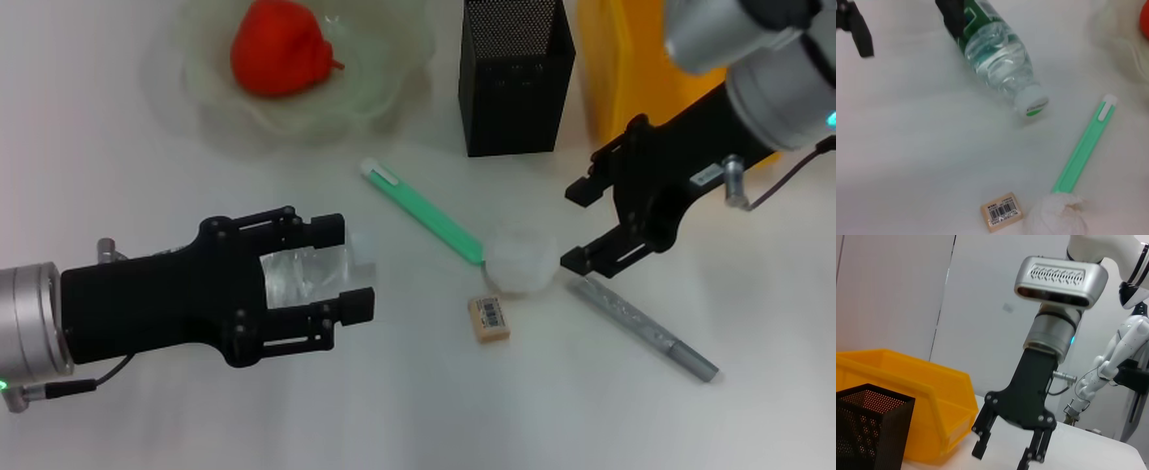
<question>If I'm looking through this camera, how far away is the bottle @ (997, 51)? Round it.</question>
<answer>29 cm</answer>
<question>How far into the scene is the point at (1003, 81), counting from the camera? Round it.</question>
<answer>29 cm</answer>
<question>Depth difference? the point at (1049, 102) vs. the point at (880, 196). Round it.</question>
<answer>5 cm</answer>
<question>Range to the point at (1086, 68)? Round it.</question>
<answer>35 cm</answer>
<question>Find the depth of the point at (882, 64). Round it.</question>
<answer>36 cm</answer>
